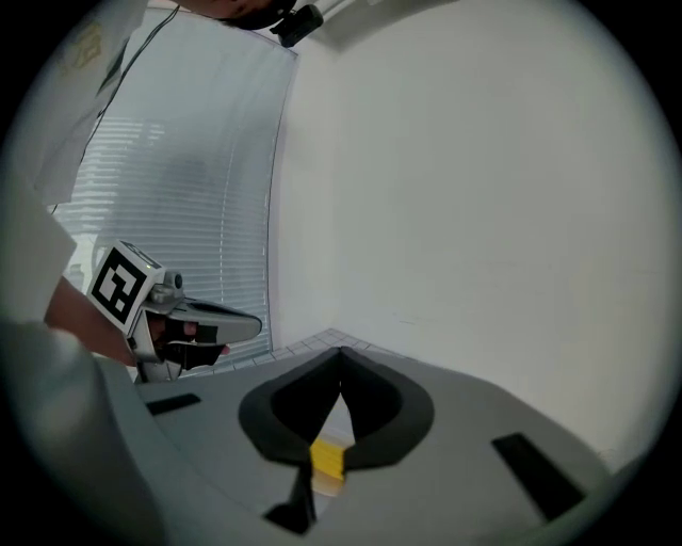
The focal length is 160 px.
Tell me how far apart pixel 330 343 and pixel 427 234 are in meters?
0.522

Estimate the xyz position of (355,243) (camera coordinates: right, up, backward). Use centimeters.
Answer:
(5.6, 11.2, -63.6)

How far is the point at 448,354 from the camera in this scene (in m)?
0.399

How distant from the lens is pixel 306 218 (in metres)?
0.633

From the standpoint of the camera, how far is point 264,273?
532mm

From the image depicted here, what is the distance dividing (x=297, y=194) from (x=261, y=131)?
301mm

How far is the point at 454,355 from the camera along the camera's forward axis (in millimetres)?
386

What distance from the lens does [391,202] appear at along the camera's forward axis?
0.516 m

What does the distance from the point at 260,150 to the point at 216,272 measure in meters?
0.466

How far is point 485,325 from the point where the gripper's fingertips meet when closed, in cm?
46.1

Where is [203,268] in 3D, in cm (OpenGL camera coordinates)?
(-41.0, 1.0, -39.1)

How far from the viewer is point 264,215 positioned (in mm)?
524

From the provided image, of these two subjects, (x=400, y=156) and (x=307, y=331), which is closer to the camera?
(x=400, y=156)

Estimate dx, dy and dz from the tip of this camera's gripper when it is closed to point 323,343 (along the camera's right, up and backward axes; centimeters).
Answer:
(-6.3, -23.2, -49.3)

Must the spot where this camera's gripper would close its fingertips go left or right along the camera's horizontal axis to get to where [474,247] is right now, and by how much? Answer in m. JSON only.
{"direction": "right", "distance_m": 0.360}

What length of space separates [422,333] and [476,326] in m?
0.164

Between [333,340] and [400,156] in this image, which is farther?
[333,340]

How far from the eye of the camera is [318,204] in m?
0.676

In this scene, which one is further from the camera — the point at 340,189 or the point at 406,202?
the point at 340,189

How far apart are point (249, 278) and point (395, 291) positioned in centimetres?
49.4

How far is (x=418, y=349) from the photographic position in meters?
0.467

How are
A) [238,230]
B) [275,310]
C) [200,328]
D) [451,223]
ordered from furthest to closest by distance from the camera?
1. [275,310]
2. [238,230]
3. [451,223]
4. [200,328]

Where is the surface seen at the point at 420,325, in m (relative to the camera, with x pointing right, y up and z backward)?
(0.250, -0.171, -0.465)

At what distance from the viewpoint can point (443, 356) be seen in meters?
0.408

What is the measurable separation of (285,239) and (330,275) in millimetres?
270

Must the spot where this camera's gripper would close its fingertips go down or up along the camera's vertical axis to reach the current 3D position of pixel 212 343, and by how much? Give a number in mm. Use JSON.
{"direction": "down", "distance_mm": 24}

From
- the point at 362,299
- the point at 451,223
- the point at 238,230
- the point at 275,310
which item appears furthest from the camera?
the point at 362,299
